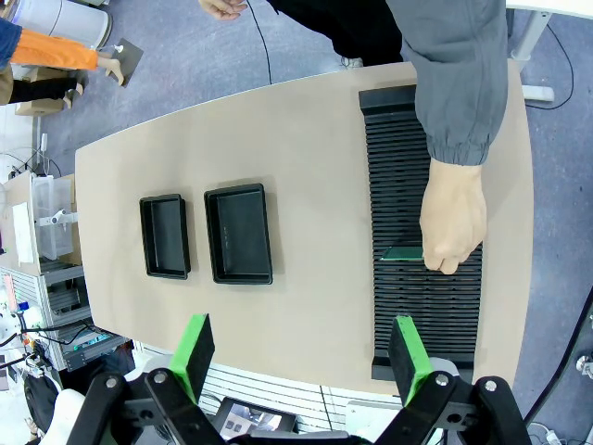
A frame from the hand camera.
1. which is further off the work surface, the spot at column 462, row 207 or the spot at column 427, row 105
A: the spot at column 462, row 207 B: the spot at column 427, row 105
B
